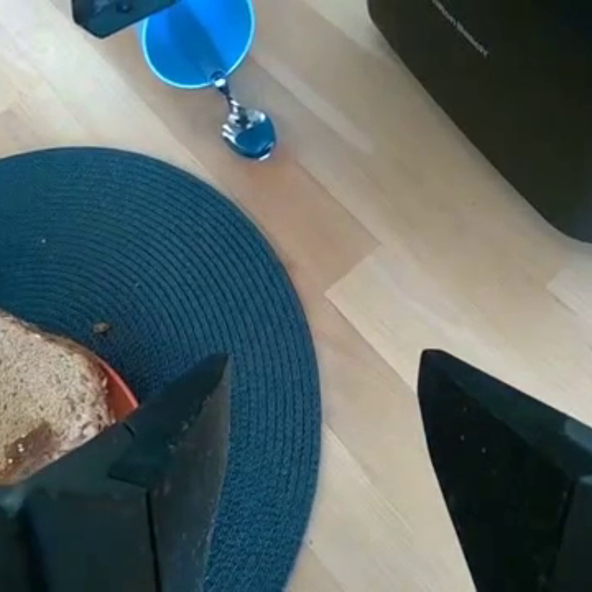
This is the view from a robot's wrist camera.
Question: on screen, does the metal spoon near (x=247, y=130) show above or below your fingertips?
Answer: above

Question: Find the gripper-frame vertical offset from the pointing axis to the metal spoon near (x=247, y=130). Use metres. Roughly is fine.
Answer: 0.03 metres up

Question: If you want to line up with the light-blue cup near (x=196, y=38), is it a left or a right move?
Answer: left

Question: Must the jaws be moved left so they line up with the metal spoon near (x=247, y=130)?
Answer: yes

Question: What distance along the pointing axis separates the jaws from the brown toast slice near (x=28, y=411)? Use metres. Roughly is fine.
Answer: 0.15 metres

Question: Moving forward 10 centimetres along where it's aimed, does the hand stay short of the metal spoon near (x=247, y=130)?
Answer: yes

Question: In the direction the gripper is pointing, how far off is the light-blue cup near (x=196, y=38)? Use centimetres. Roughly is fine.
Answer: 32 centimetres

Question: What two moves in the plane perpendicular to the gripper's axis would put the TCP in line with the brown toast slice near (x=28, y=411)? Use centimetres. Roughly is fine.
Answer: 14 centimetres to the left, 11 centimetres down

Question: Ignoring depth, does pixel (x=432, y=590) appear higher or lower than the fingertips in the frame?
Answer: lower

